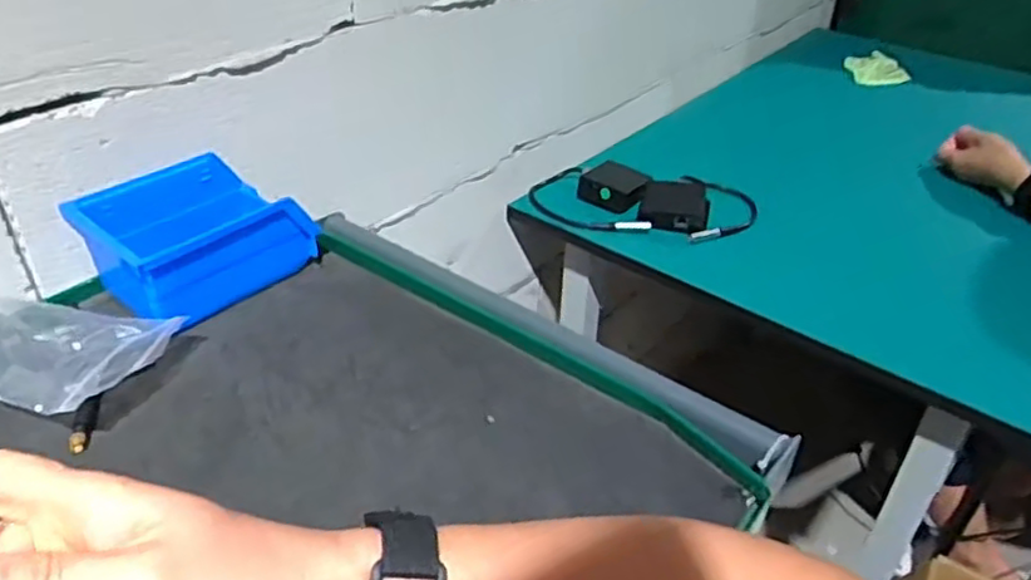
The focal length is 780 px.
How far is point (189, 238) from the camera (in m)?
0.531
